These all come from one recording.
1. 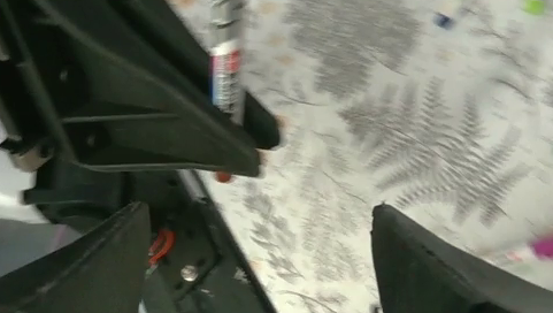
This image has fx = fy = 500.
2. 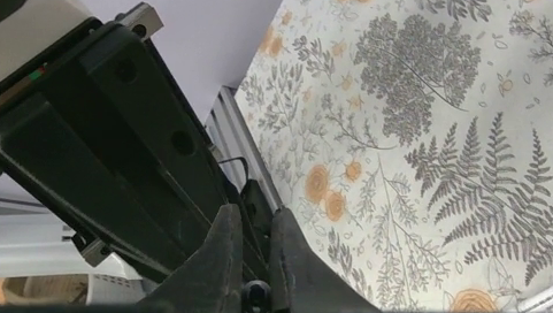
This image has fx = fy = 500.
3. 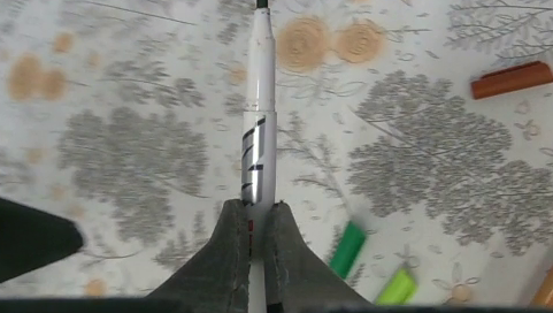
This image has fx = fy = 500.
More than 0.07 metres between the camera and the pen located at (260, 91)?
Yes
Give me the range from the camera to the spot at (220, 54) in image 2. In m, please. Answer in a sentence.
I'd say 0.732 metres.
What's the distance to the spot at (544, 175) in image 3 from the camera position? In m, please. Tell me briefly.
Looks like 0.274 metres.
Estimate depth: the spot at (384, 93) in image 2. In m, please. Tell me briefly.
Approximately 0.451 metres.
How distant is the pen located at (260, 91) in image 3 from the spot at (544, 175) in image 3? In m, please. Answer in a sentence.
I'd say 0.203 metres.
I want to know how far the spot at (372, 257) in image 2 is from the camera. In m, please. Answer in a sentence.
That's 0.424 metres.
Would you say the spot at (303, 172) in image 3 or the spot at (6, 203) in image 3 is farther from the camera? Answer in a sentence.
That's the spot at (303, 172) in image 3.
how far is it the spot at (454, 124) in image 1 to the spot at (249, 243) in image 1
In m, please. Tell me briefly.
0.205 metres or so.
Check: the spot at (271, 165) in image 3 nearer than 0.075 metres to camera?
No
